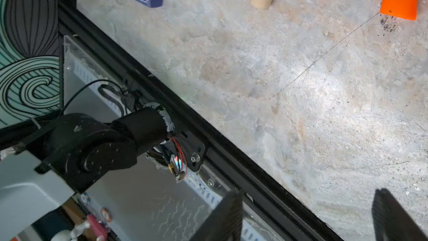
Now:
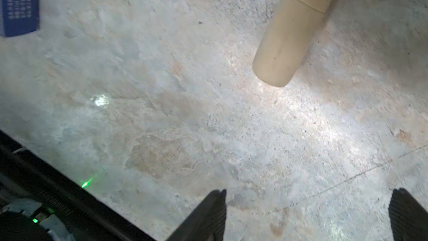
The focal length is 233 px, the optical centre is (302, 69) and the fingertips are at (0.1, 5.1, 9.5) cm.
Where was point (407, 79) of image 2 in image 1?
[326, 1]
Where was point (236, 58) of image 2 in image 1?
[247, 4]
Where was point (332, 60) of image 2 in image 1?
out of view
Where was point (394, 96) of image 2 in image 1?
[321, 12]
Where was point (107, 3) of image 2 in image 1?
out of view
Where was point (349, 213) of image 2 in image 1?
[311, 92]
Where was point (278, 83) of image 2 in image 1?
[262, 7]
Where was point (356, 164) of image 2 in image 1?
[310, 58]
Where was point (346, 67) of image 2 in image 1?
[297, 0]
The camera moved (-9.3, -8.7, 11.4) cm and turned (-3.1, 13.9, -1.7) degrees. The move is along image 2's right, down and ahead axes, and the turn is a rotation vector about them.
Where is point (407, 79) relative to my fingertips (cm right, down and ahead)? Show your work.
In image 1: (326, 1)
Lens distortion: small
With the camera's turn undone = (326, 1) rotated by (3.1, -13.9, 1.7) degrees = (271, -13)
Disparity in x = 271 - 407 = -136 px
Pixels from centre = 271 - 302 = -31 px
Depth = (focal length × move right - pixels from centre × move ahead) / disparity = (233 × (-9.3) - (-31) × 11.4) / (-136) = (-2166.9 - (-353.4)) / (-136) = -1813.5 / (-136) = 13.3 cm
Right of the camera = (x - centre x) × depth / focal length = (407 - 302) × 13.3 / 233 = 6.0 cm
Down from the camera = (y - centre y) × depth / focal length = (79 - 69) × 13.3 / 233 = 0.6 cm
From the fingertips = (right, down, depth) - fingertips = (6.0, 0.6, 13.3) - (0.1, 5.1, 9.5) = (5.9, -4.5, 3.8) cm
Is that point where the fingertips would close? no
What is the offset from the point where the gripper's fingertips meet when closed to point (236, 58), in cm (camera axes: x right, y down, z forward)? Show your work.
In image 1: (247, 4)
Lens distortion: small, but non-square pixels can throw off triangulation
Estimated depth ≈ 14.8 cm
Right of the camera = (x - centre x) × depth / focal length = (236 - 302) × 14.8 / 233 = -4.2 cm
Down from the camera = (y - centre y) × depth / focal length = (58 - 69) × 14.8 / 233 = -0.7 cm
From the fingertips = (right, down, depth) - fingertips = (-4.2, -0.7, 14.8) - (0.1, 5.1, 9.5) = (-4.3, -5.8, 5.3) cm
Is that point where the fingertips would close? no
